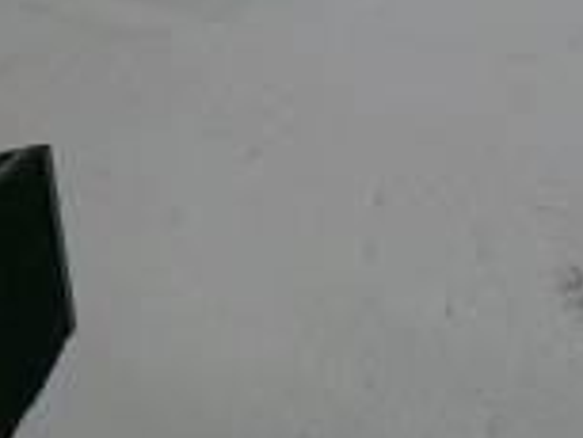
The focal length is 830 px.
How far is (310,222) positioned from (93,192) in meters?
0.07

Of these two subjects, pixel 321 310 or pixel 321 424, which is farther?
pixel 321 310

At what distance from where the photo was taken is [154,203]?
9.49 inches

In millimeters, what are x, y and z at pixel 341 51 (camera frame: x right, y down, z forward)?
(18, -59, 285)

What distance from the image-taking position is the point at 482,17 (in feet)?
0.96

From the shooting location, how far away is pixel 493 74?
267mm

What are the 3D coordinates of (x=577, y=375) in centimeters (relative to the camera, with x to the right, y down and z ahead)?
(6.5, 3.5, 18.6)

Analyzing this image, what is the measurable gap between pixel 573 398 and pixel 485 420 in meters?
0.02

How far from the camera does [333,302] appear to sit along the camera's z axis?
20.9cm

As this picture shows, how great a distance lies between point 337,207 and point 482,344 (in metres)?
0.06

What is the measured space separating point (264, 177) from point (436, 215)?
5.2 cm

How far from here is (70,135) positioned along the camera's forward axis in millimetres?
267

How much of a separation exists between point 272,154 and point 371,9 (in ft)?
0.28

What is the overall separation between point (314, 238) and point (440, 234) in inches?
1.32

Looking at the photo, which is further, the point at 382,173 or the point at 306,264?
the point at 382,173

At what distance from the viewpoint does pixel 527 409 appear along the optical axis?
182mm

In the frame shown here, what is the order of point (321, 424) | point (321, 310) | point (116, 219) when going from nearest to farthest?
point (321, 424) < point (321, 310) < point (116, 219)

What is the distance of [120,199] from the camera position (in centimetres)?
24.3

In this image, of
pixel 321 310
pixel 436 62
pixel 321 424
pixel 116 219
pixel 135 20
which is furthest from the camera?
pixel 135 20

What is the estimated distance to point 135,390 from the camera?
0.649 ft

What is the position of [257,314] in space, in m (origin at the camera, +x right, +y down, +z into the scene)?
(-0.008, 0.023, 0.209)

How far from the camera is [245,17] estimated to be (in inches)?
12.08

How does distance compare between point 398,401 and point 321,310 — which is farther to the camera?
point 321,310
